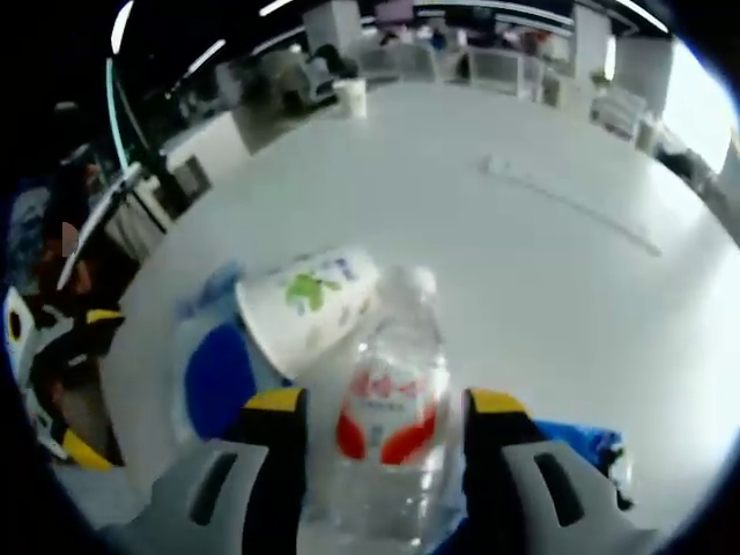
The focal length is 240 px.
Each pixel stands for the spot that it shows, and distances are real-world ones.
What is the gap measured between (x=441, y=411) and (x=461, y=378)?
58 millimetres

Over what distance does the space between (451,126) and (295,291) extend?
403 millimetres

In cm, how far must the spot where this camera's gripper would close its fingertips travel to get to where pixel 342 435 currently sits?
4.6

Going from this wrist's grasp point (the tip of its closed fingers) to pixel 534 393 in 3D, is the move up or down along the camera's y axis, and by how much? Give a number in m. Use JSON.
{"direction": "down", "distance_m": 0.019}

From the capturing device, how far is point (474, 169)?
10.76 inches

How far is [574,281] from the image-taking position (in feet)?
0.561

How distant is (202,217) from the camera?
31.3 centimetres

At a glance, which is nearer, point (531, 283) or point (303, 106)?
point (531, 283)

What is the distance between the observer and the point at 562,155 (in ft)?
0.950

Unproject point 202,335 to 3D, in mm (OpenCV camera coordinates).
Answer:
(-162, 48, 177)

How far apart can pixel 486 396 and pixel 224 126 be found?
6.410 ft

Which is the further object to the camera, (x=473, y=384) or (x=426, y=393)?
(x=473, y=384)

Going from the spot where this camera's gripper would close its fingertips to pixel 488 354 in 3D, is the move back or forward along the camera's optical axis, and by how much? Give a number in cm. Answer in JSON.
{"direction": "forward", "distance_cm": 2.5}

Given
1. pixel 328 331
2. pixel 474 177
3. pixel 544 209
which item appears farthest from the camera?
pixel 474 177

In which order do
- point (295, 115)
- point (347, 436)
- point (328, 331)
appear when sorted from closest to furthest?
point (347, 436) < point (328, 331) < point (295, 115)

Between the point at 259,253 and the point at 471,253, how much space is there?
0.210 meters

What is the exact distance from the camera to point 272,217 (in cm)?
27.0

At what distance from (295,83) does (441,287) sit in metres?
4.947

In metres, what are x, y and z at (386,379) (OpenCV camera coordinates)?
(0.002, 0.042, 0.102)

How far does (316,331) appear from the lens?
5.17 inches

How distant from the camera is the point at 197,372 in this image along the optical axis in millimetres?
155

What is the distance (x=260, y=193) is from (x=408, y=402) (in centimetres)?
33.8

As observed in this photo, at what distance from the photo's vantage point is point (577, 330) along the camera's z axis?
14.8cm

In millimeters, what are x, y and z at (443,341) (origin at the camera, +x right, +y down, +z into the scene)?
(43, 40, 163)

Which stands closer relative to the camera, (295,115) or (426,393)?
(426,393)

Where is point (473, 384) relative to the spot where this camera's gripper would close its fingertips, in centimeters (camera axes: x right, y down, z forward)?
(4.9, 1.1, 1.6)

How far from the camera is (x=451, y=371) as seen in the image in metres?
0.151
